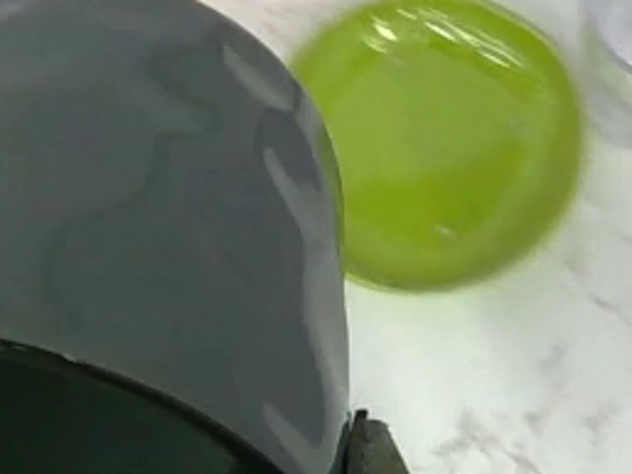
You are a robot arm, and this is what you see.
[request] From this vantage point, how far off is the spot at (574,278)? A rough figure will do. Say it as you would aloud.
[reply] Forty-four centimetres
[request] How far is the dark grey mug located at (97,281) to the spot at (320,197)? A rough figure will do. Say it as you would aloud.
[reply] Five centimetres
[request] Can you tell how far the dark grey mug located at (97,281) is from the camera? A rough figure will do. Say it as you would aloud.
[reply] Ten centimetres
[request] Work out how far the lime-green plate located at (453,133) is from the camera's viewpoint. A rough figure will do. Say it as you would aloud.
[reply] Forty-six centimetres
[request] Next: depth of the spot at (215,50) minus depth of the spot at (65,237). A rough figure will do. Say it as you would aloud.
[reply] Four centimetres
